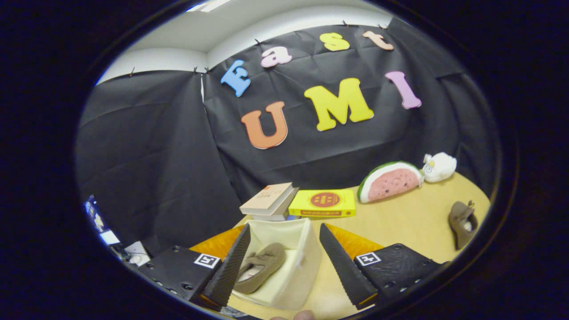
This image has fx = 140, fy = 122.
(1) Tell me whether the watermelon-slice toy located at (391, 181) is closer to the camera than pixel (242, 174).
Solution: Yes.
